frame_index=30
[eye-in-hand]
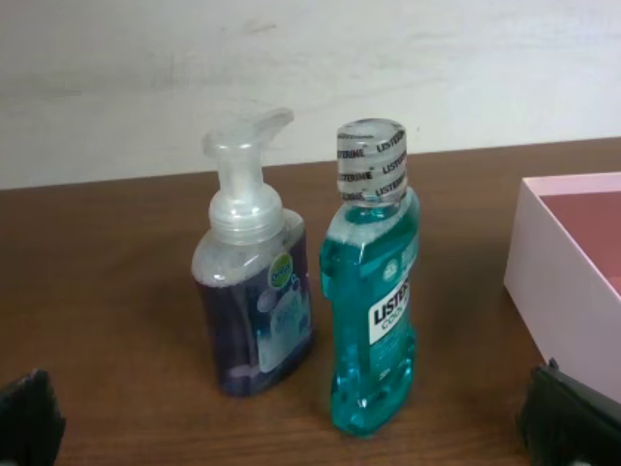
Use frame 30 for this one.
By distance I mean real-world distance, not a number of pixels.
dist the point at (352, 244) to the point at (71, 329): 10.8 in.
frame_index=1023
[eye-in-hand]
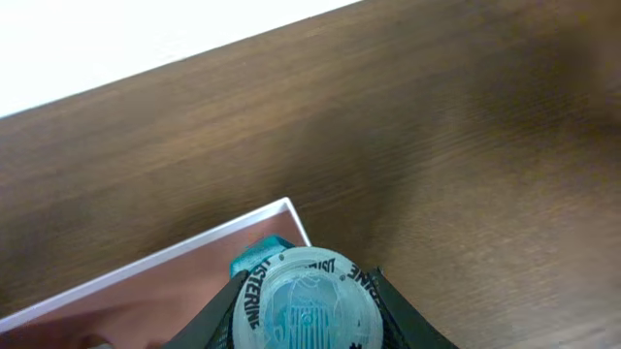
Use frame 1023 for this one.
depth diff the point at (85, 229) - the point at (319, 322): 8.8 in.
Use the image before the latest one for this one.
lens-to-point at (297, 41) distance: 21.7 in.
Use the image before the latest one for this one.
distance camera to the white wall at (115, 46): 21.5 in.
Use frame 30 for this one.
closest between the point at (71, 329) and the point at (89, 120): The point at (71, 329).
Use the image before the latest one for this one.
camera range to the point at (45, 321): 15.2 in.
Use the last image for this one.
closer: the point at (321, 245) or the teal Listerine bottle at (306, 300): The teal Listerine bottle at (306, 300).
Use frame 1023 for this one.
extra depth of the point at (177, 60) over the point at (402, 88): 2.3 in.
